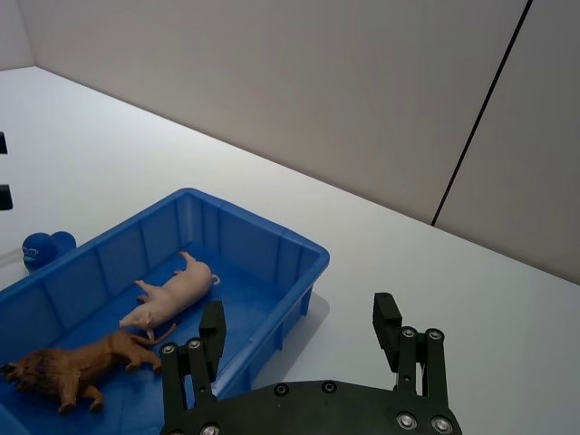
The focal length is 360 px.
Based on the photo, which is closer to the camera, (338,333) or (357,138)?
(338,333)

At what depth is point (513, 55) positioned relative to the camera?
0.38 m

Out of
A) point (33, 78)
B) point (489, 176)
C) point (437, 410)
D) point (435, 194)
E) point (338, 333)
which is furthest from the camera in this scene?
point (33, 78)

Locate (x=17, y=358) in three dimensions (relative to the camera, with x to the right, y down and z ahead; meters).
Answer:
(-0.209, 0.109, 0.274)

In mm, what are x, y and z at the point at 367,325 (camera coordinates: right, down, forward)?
(79, 107, 353)

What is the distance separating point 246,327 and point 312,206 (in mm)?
226

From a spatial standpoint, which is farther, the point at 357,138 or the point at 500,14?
the point at 357,138

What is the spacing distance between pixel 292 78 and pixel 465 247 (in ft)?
1.12

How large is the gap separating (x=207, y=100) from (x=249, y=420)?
0.60m

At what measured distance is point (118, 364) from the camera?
0.29 m

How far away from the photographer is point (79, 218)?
17.57 inches

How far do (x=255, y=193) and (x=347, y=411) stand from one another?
435 millimetres

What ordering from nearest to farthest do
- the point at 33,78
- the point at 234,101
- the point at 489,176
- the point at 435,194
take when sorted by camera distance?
the point at 489,176 → the point at 435,194 → the point at 234,101 → the point at 33,78

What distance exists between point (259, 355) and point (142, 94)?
2.016 ft

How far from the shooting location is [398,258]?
0.44 metres

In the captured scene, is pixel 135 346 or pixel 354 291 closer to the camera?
pixel 135 346

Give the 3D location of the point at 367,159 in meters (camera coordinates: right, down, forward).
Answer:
(0.116, -0.086, 0.521)

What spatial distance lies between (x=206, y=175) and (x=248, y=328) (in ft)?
0.94

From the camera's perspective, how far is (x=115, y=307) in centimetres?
33.4

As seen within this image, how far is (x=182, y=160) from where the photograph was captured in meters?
0.57

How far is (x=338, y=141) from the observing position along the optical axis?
1.749 ft

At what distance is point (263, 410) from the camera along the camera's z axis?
105 millimetres

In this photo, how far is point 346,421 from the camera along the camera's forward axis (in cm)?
10.0
